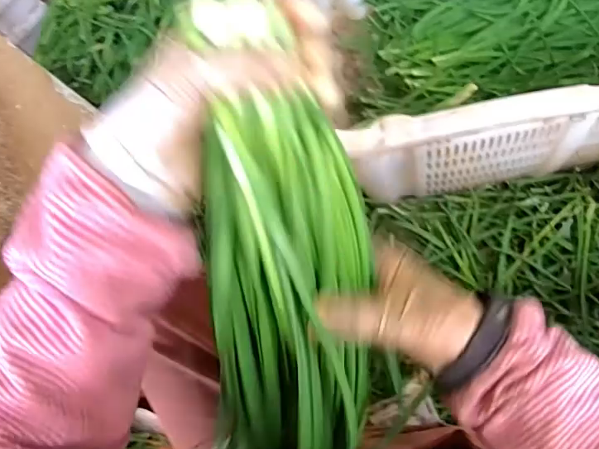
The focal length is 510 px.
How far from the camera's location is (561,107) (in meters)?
0.46

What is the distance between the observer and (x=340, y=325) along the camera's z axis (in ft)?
0.81

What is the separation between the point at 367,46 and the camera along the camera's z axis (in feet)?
3.02

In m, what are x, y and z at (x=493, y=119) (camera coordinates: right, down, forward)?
(0.192, -0.110, 0.478)

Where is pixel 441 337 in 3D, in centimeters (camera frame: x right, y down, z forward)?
(7.5, 5.9, 25.8)

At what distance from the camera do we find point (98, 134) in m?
0.21

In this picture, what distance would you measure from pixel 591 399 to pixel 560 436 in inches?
1.34

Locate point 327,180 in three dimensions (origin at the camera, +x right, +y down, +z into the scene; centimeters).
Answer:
(1.3, -2.1, 24.2)

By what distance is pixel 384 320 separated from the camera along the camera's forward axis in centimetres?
25.3

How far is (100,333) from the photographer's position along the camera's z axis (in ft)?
0.77

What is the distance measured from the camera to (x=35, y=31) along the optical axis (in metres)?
0.74

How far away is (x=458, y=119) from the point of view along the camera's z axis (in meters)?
0.48

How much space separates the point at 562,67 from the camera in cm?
71.0
